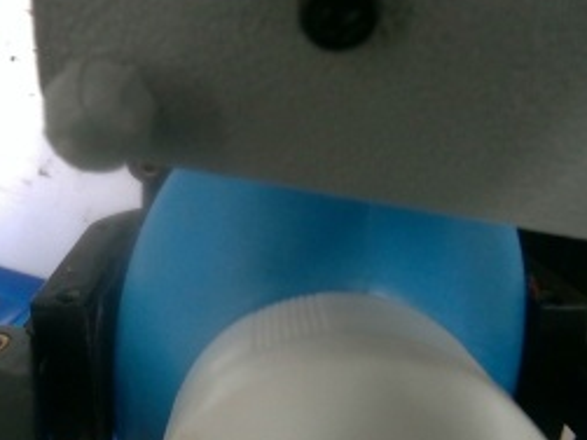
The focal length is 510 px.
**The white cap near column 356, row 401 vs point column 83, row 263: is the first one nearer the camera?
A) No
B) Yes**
B) Yes

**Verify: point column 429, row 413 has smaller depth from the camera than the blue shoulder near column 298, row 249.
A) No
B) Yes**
B) Yes

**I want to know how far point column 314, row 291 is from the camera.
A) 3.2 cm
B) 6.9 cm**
B) 6.9 cm

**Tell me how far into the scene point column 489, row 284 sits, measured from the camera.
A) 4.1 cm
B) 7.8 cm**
B) 7.8 cm

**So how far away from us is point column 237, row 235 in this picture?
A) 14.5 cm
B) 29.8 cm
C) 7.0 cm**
C) 7.0 cm

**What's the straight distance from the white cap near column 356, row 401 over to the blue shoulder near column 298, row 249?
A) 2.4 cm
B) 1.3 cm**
A) 2.4 cm

